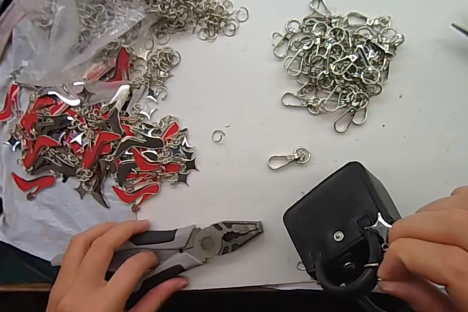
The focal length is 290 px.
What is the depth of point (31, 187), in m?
0.295
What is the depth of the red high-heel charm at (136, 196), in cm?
28.4
